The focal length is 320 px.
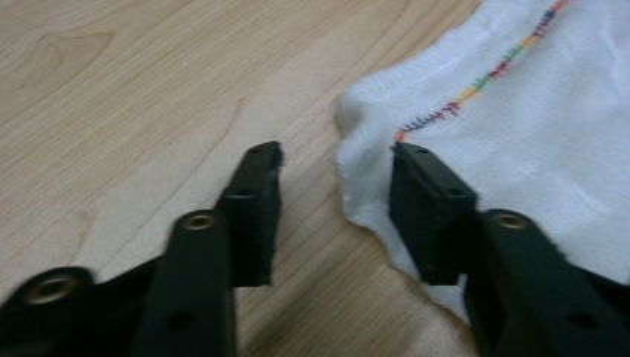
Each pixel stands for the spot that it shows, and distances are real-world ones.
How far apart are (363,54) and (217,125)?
6.7 cm

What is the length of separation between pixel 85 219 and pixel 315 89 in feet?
0.302

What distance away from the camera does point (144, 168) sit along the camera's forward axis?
111 mm

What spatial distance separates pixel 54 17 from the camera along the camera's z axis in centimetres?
13.4

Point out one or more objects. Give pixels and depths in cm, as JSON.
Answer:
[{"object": "white cloth", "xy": [537, 125], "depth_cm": 11.2}]

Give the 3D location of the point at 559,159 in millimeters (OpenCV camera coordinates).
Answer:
(79, -6, 103)

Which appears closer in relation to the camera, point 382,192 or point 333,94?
point 382,192

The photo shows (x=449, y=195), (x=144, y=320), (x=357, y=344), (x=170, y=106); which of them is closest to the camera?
(x=144, y=320)

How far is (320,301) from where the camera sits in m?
0.098

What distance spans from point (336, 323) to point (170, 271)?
0.057m

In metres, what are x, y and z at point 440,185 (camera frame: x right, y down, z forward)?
(0.029, 0.001, 0.075)

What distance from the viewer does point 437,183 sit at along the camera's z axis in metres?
0.076

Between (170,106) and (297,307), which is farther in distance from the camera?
(170,106)

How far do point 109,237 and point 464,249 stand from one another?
0.104 metres

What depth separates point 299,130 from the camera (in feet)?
0.395

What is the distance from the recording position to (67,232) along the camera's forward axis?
102mm

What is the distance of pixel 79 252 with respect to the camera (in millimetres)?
100

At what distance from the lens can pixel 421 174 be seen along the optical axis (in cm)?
8.3
